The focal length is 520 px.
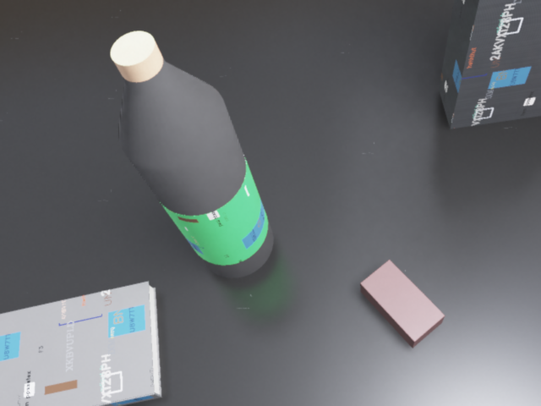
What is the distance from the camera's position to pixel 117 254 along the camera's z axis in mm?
631

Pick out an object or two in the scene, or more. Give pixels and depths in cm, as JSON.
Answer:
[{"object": "block", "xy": [401, 304], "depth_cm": 52.0}, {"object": "bottle", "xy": [190, 158], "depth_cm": 38.8}]

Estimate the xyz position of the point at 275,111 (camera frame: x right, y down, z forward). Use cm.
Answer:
(0.7, -12.2, 69.5)

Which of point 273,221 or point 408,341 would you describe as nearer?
point 408,341

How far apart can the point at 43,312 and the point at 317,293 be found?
12.03 inches

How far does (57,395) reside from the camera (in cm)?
53.8

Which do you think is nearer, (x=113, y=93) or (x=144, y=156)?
(x=144, y=156)

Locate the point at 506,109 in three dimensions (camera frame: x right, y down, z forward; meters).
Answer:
(0.275, -0.109, 0.611)

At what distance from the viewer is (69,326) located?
0.572 meters

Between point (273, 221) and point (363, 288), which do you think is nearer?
point (363, 288)

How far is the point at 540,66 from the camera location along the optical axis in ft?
1.805

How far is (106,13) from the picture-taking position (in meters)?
0.846

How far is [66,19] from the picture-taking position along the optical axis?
856mm

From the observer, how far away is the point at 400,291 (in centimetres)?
52.6

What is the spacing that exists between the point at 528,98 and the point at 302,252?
311mm

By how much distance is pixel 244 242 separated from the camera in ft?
1.730

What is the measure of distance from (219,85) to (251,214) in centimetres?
29.1

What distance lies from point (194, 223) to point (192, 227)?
1.2 centimetres
